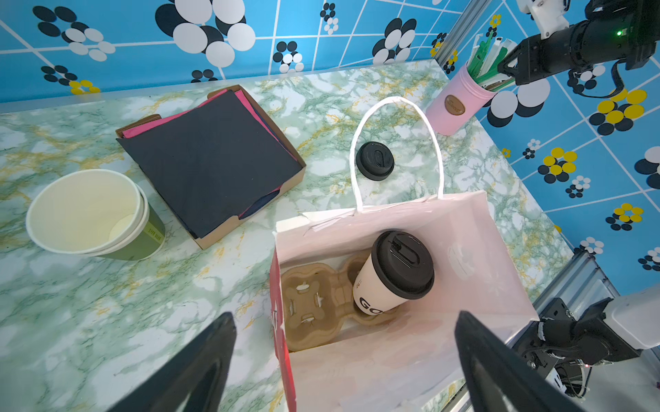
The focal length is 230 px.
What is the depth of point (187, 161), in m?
0.349
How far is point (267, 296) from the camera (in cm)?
32.9
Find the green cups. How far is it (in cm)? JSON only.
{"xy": [89, 214], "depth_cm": 26.4}
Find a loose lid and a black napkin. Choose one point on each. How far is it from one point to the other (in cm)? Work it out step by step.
Loose lid: pixel (375, 160), depth ≈ 45.2 cm
Black napkin: pixel (210, 157), depth ≈ 36.2 cm
Gap across the image ≈ 27.3 cm
Depth gap = 45.2 - 36.2 = 9.0 cm
Total distance = √(gap across the image² + depth gap²) = √(27.3² + 9.0²) = 28.7 cm
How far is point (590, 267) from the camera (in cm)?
58.6
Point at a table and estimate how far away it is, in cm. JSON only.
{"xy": [107, 320], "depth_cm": 26.9}
